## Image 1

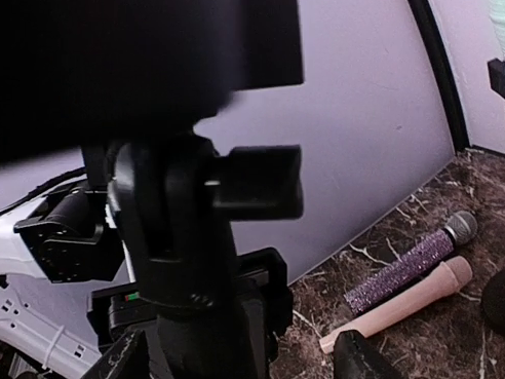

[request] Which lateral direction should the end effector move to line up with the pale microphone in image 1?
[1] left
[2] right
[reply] 2
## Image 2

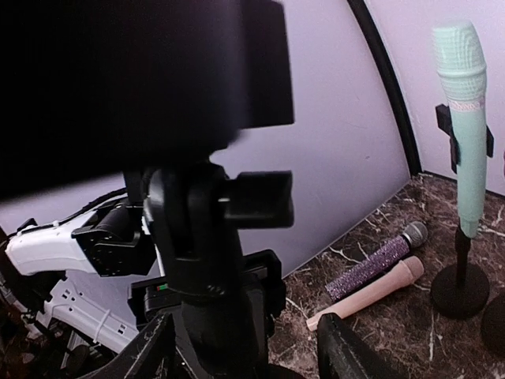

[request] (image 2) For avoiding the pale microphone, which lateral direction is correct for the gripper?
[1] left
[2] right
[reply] 1
